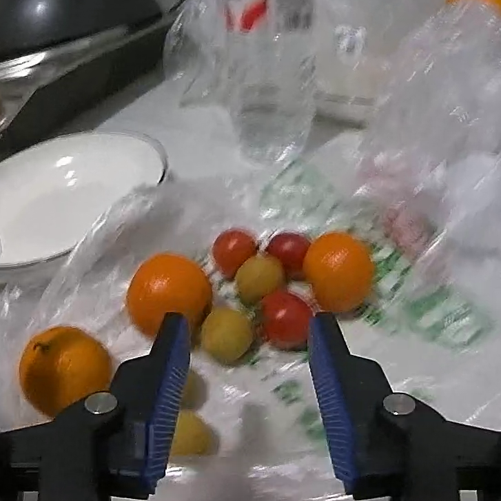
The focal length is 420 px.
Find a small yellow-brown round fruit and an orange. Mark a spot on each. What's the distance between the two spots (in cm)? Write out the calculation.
Small yellow-brown round fruit: pixel (228, 331), depth ≈ 18.5 cm
Orange: pixel (340, 269), depth ≈ 19.6 cm
Offset across the image ≈ 5.9 cm
Depth offset = 19.6 - 18.5 = 1.1 cm
Distance = sqrt(offset across the image^2 + depth offset^2) = sqrt(5.9^2 + 1.1^2) = 6.0 cm
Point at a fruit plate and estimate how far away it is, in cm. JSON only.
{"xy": [41, 200], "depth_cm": 31.3}
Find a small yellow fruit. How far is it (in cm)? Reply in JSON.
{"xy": [193, 437], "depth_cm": 14.5}
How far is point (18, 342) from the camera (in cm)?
17.7
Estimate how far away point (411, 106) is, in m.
0.24
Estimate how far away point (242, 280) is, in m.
0.21
